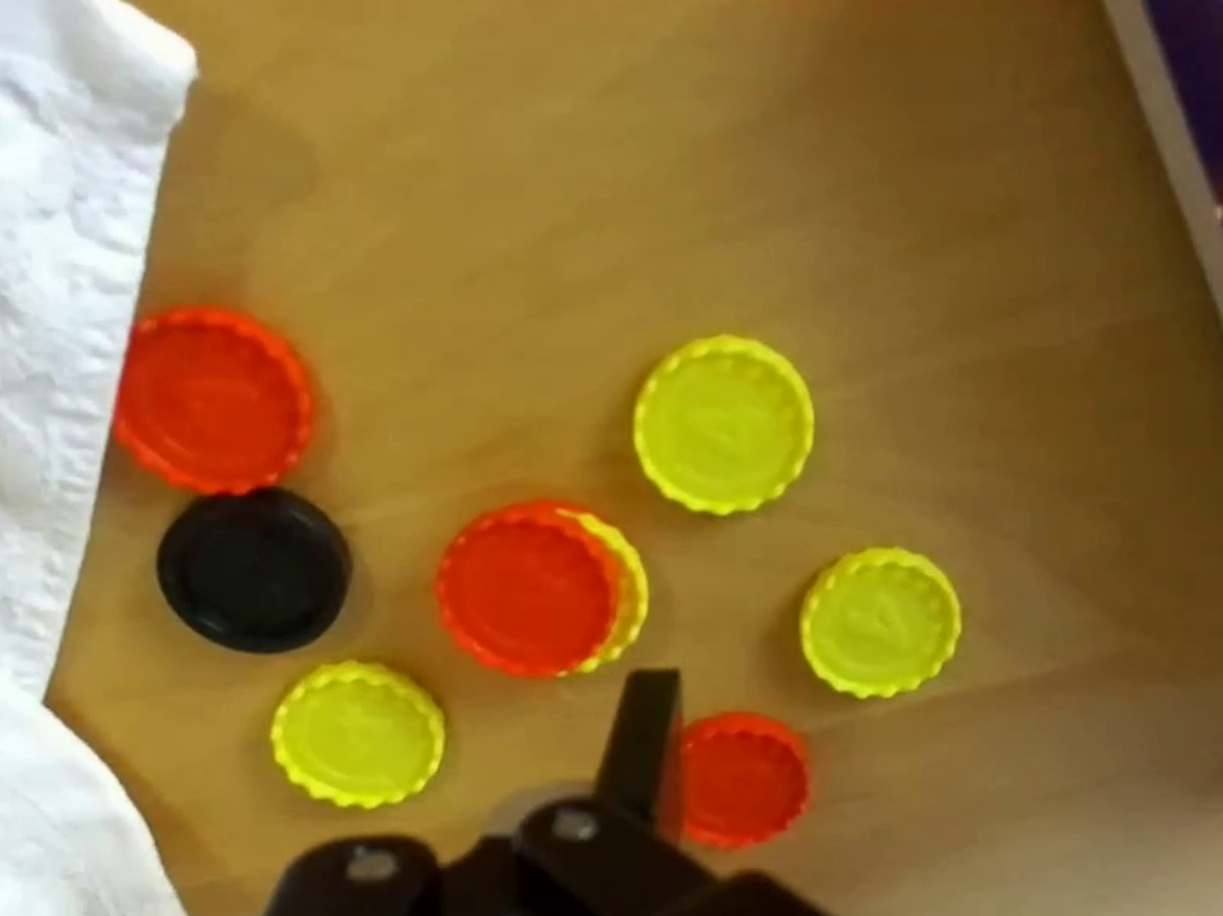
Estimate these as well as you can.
Query: Tallying items from right to left across the image, does the stacked discs get tallied before the yellow disc?
Result: no
Query: Does moving the stacked discs a short way to the right in the image take it farther from the yellow disc?
Result: no
Query: If you cropped rows off the top of the photo one at a time, which of the stacked discs or the yellow disc would disappear first?
Result: the yellow disc
